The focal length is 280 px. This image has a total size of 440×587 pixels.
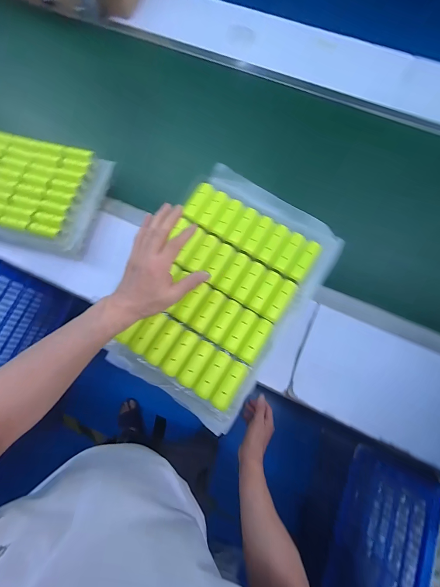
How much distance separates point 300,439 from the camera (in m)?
1.418

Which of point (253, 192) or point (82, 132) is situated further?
point (82, 132)

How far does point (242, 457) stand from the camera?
0.587 metres

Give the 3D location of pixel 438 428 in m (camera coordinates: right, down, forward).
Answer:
(0.555, 0.343, 0.719)

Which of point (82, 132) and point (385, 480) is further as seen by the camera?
point (82, 132)

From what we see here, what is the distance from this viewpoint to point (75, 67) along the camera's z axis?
57.68 inches

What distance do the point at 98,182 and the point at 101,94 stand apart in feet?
3.866

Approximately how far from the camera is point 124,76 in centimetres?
147.6

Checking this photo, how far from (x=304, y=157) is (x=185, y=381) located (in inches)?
33.35

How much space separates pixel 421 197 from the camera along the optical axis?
74.8 centimetres

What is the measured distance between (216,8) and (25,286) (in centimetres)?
118.7

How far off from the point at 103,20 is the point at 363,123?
3.305ft

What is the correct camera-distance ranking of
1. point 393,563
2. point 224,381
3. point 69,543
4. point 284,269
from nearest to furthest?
point 69,543 → point 224,381 → point 284,269 → point 393,563

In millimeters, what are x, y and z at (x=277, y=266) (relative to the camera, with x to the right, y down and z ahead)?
(100, -46, 493)

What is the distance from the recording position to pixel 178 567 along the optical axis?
0.837 ft

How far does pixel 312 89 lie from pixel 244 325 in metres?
0.869

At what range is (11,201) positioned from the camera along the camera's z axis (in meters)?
0.718

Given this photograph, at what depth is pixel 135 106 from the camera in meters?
1.560

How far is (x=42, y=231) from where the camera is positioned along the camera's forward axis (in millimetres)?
690

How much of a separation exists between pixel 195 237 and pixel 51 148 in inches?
21.50

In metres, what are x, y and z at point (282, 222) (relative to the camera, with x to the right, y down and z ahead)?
(0.115, -0.131, 0.524)

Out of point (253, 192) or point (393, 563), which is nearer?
point (253, 192)

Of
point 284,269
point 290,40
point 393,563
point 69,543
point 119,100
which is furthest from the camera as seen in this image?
point 119,100
